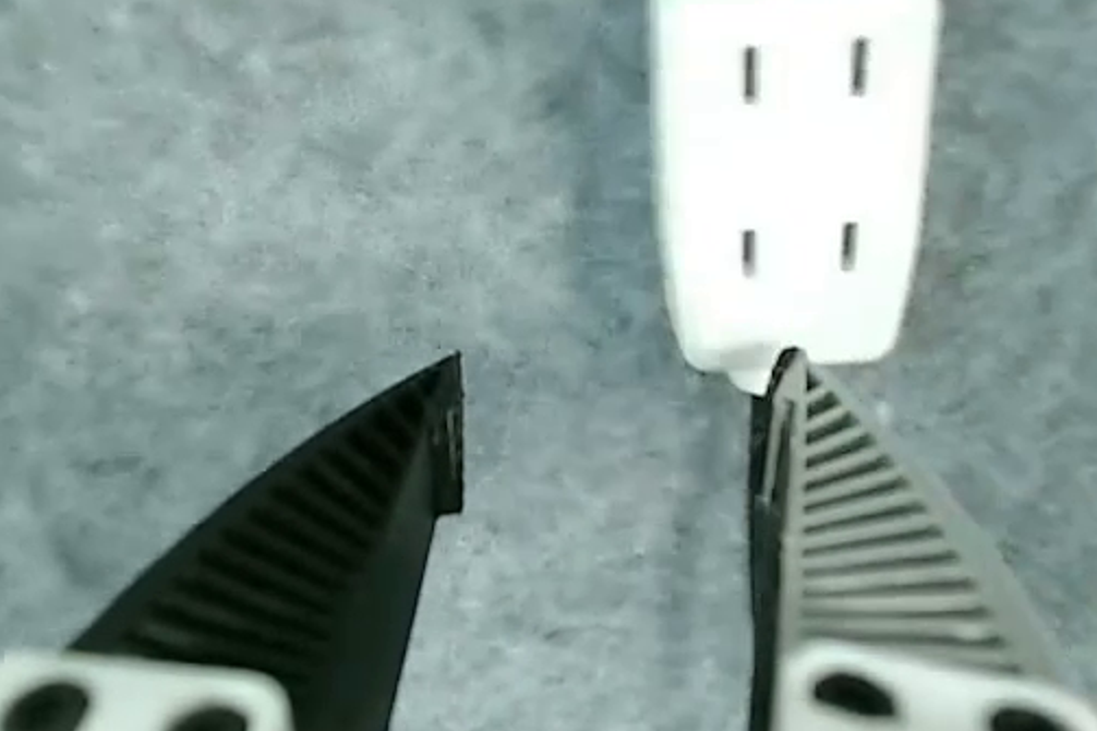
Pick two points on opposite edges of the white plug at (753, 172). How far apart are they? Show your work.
True size ≈ 3.3 cm
Opposite edges: (656, 175), (926, 169)
Apparent size = sqrt((926 - 656)^2 + (175 - 169)^2) = 270 px
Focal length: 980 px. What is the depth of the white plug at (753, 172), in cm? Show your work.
Distance = focal length * true size / apparent size = 980 * 3.3 / 270 = 12.0 cm
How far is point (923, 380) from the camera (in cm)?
14.7
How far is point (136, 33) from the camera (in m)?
0.125
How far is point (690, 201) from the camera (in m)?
0.123
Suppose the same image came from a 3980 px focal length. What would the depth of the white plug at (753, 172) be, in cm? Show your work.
Distance = focal length * true size / apparent size = 3980 * 3.3 / 270 = 48.6 cm
